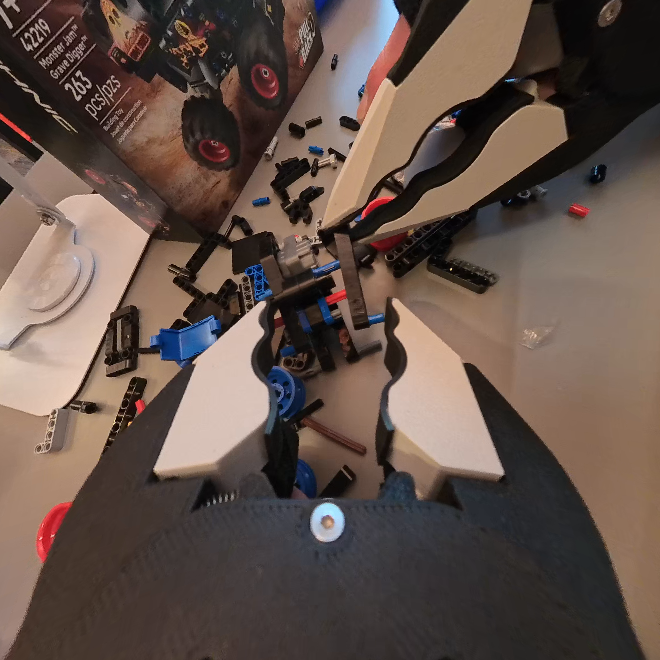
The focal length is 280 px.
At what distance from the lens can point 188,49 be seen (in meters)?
0.18

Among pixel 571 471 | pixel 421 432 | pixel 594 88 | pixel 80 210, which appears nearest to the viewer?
pixel 421 432

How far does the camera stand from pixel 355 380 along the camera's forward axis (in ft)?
0.56

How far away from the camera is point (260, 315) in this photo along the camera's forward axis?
116 mm

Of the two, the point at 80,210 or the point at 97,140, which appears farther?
the point at 80,210

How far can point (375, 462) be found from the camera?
0.503 feet

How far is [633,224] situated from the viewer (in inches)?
6.41

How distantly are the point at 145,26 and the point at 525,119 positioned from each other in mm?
210

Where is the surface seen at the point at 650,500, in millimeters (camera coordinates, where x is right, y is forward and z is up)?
(140, 121, -75)

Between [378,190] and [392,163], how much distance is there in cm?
11.1

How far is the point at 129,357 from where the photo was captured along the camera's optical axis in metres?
0.21

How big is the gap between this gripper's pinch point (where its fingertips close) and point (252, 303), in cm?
7.3

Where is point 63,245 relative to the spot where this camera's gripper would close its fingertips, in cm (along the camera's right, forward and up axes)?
(-27.3, 13.2, 7.1)

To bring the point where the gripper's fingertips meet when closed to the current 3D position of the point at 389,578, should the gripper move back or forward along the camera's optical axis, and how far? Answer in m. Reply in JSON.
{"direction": "back", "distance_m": 0.109}

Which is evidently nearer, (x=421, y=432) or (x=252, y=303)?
(x=421, y=432)

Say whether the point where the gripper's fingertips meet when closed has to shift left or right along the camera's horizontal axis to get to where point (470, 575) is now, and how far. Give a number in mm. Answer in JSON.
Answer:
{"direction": "right", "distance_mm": 22}

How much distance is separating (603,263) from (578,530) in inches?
6.80

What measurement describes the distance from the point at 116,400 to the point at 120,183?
0.516 feet

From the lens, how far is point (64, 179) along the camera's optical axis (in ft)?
1.14

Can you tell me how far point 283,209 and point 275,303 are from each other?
0.418ft

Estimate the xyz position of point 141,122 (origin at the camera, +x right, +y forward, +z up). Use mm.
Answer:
(-116, 171, 128)

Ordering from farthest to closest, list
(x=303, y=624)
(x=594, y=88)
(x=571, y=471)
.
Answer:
(x=571, y=471) > (x=594, y=88) > (x=303, y=624)

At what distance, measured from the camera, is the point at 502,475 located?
0.06 m

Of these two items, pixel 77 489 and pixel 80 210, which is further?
pixel 80 210

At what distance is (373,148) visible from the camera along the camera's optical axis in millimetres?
111

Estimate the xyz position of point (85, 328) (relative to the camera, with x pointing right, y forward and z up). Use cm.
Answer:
(-21.3, 24.1, 0.2)

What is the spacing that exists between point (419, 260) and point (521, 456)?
0.471 feet
